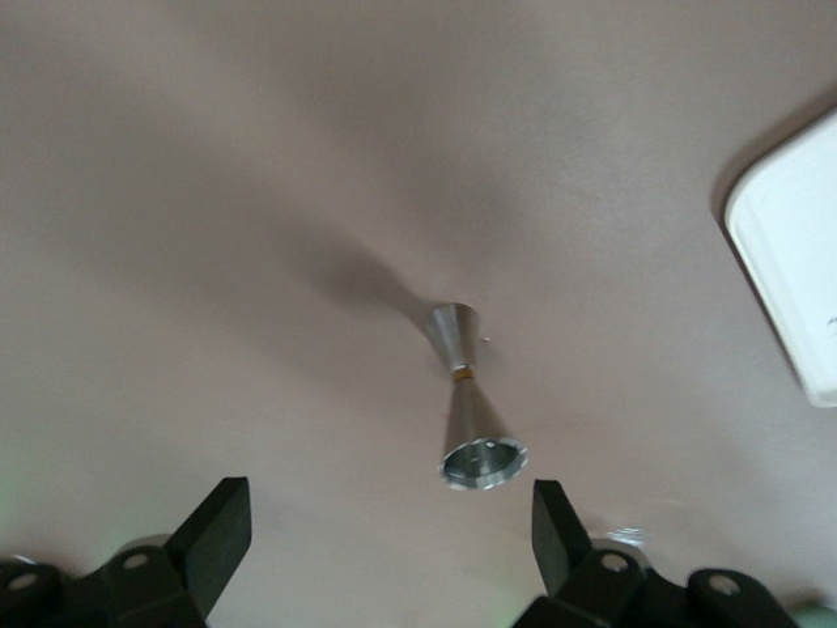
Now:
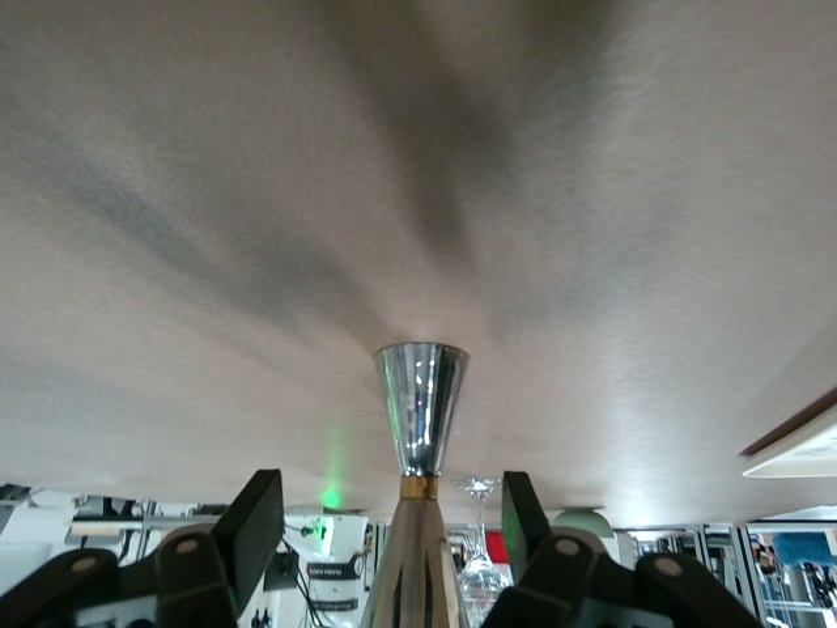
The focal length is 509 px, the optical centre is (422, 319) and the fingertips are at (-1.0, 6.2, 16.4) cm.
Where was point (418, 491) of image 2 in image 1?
[460, 375]
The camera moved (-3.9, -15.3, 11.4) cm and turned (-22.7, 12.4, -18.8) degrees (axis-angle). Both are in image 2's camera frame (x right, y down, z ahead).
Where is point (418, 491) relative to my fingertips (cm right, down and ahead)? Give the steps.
Match in image 1: (460, 375)
Lens distortion: small
Without the rotation = (460, 375) rotated by (22.7, -12.4, 18.8) degrees = (363, 163)
Disparity in y = 163 - 491 = -328 px
Pixels from centre = 163 - 319 = -156 px
Depth = (focal length × move down - pixels from centre × move ahead) / disparity = (509 × (-15.3) - (-156) × 11.4) / (-328) = (-7787.7 - (-1778.4)) / (-328) = -6009.3 / (-328) = 18.3 cm
Right of the camera = (x - centre x) × depth / focal length = (418 - 422) × 18.3 / 509 = -0.1 cm
Down from the camera = (y - centre y) × depth / focal length = (491 - 319) × 18.3 / 509 = 6.2 cm
From the fingertips = (right, down, depth) - fingertips = (-0.1, 6.2, 18.3) - (-1.0, 6.2, 16.4) = (0.9, 0.0, 1.9) cm
Is that point where the fingertips would close? no
